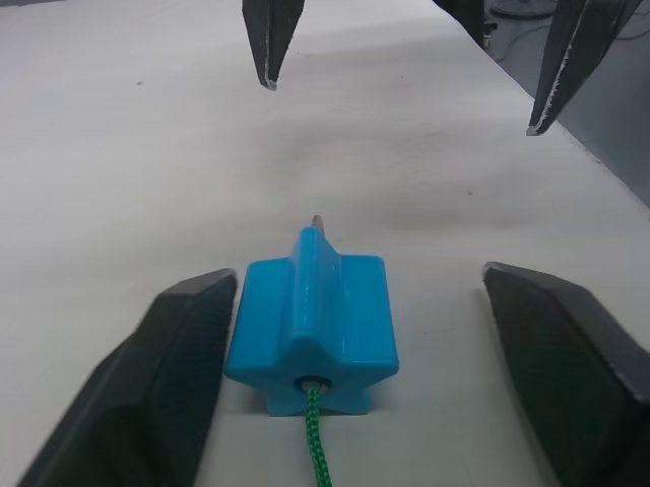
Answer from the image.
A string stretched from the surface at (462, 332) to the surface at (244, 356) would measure 5.6 centimeters.
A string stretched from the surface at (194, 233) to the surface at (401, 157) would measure 8.4 centimeters.
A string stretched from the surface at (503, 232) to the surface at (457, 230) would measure 1.4 centimeters.
